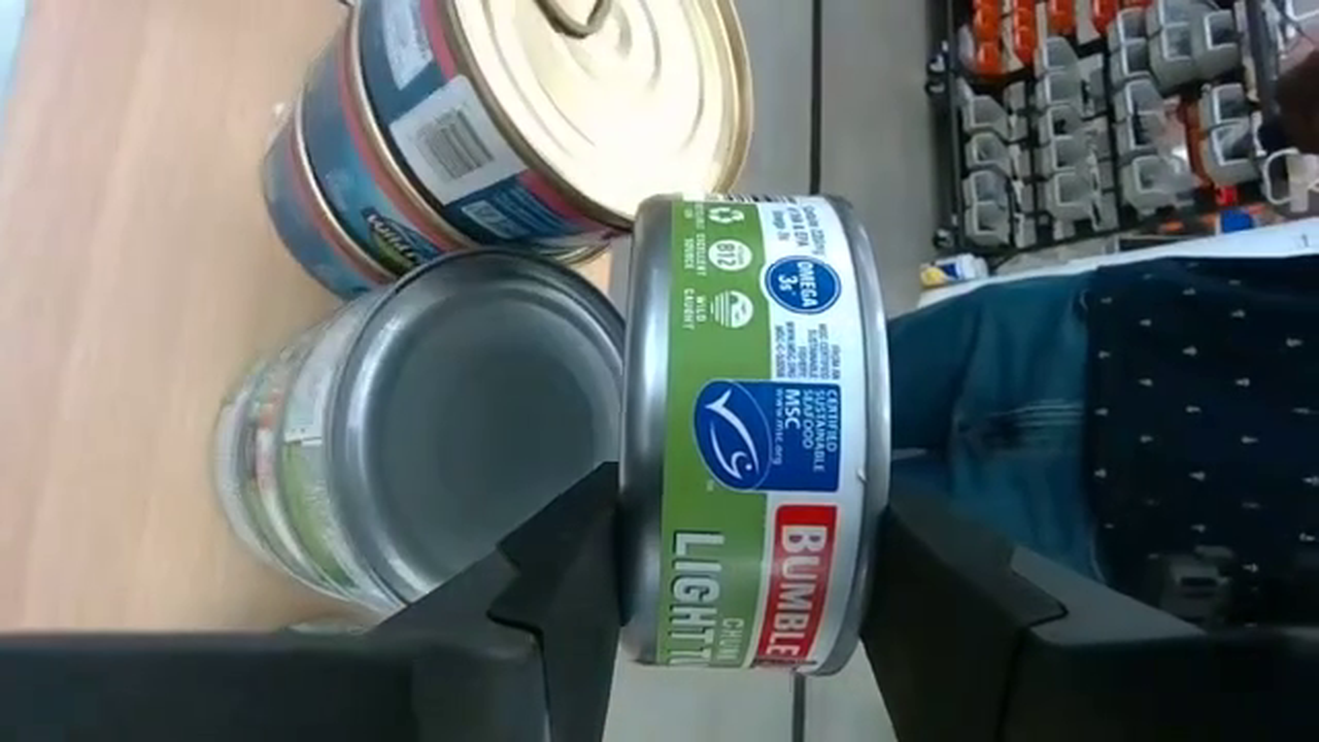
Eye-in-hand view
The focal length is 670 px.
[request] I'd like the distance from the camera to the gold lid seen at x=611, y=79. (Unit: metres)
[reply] Approx. 0.136 metres.
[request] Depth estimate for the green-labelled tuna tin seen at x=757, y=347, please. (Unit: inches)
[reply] Approx. 3.3 inches.
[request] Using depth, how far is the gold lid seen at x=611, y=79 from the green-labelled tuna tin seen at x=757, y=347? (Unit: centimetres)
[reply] Approx. 8.1 centimetres.
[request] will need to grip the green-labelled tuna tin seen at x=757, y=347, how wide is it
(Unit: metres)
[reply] Approx. 0.033 metres.
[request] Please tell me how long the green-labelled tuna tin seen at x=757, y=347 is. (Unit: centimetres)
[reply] Approx. 6.7 centimetres.
